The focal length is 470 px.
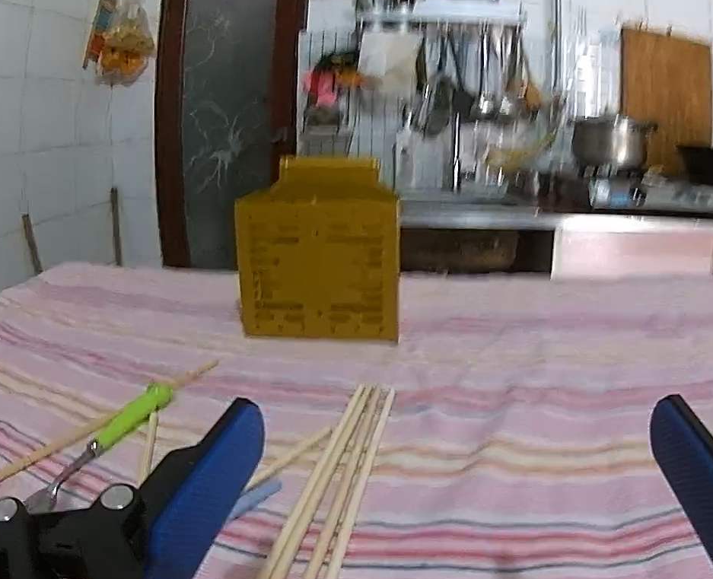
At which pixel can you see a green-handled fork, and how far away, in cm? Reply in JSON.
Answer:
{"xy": [128, 423], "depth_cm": 32.0}

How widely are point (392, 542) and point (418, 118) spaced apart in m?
1.512

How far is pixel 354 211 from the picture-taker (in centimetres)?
41.4

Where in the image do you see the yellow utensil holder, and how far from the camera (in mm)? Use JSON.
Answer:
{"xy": [316, 263], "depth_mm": 433}

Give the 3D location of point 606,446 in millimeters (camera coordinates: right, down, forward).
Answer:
(163, 110, 272)

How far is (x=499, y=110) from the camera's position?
1.474m

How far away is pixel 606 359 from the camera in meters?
0.384

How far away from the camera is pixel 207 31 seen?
64.11 inches

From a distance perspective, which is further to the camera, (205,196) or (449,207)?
(205,196)

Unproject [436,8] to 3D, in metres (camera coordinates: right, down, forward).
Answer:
(0.241, -0.986, 1.422)

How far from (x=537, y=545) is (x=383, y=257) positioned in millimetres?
281

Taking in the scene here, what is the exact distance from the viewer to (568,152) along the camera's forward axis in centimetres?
153.0

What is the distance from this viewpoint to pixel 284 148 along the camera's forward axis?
1.722 metres

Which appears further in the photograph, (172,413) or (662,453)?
(172,413)

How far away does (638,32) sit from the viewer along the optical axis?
135.0 centimetres

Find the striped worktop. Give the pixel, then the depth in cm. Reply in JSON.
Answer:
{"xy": [606, 430], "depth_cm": 28.8}

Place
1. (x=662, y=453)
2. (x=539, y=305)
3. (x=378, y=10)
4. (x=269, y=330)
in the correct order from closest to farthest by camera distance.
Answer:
(x=662, y=453), (x=269, y=330), (x=539, y=305), (x=378, y=10)

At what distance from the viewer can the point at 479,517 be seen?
0.763 ft

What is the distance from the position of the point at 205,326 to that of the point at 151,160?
62.40 inches

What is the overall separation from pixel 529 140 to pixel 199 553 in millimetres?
1700
